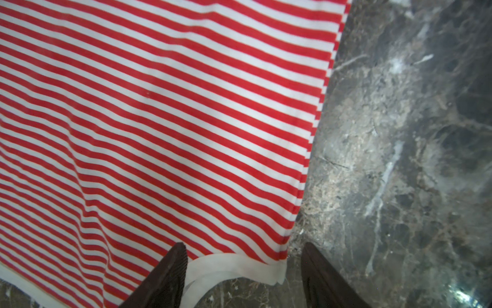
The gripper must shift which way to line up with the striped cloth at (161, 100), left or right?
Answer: Left, as far as I can tell.
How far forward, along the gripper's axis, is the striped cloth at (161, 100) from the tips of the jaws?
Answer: 6.8 cm or so.
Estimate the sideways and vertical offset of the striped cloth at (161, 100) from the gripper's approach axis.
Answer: You'd move 5.8 cm to the left and 6.4 cm up.
